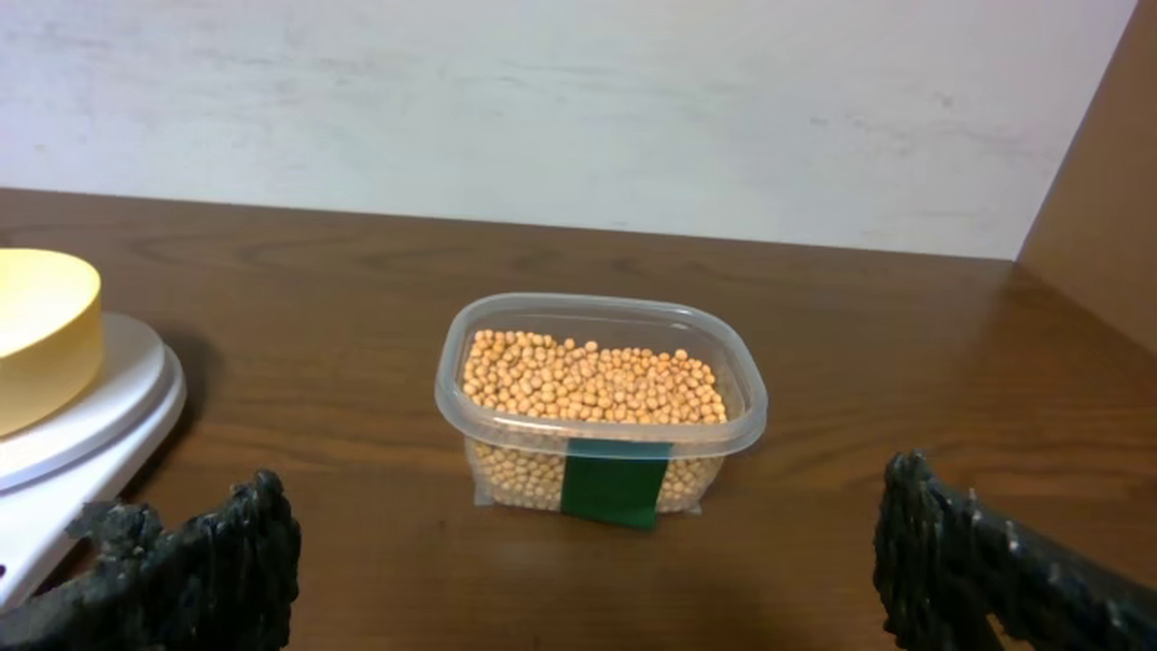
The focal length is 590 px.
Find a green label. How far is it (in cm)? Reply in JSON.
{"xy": [608, 485], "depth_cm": 27.7}
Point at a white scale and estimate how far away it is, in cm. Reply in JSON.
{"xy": [75, 454], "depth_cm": 26.6}
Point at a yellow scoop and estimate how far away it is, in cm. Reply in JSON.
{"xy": [49, 283], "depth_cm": 30.5}
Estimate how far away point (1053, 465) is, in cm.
37.8
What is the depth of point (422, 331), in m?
0.433
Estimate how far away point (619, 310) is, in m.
0.347
